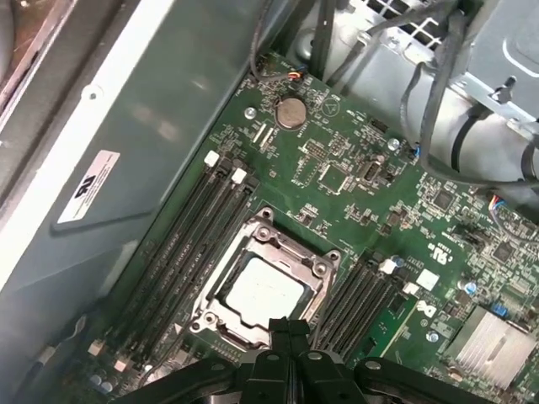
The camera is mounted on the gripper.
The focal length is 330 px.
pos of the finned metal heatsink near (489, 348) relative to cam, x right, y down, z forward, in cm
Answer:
15.6, 10.1, 23.3
